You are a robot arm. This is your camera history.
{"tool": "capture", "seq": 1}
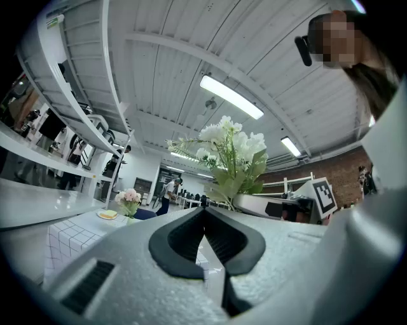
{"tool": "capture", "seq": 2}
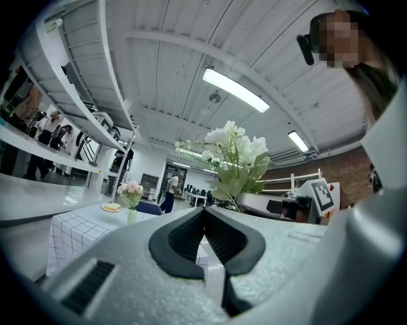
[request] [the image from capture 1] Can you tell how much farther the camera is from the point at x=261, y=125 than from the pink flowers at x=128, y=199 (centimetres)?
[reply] 171
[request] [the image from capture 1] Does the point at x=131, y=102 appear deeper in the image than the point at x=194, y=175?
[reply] No.
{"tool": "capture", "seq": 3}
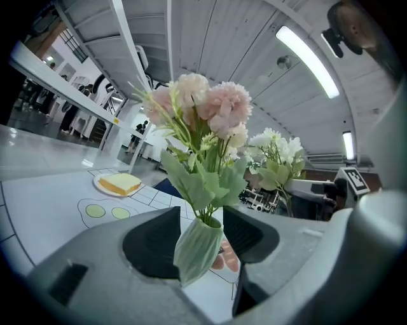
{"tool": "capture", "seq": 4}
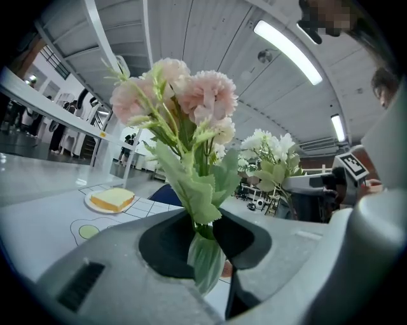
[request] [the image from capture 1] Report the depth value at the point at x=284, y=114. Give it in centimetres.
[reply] 155
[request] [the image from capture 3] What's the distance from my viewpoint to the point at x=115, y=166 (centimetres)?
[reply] 78
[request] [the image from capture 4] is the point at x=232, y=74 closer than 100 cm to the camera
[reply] No.
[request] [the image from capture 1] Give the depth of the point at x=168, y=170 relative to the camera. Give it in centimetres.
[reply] 487
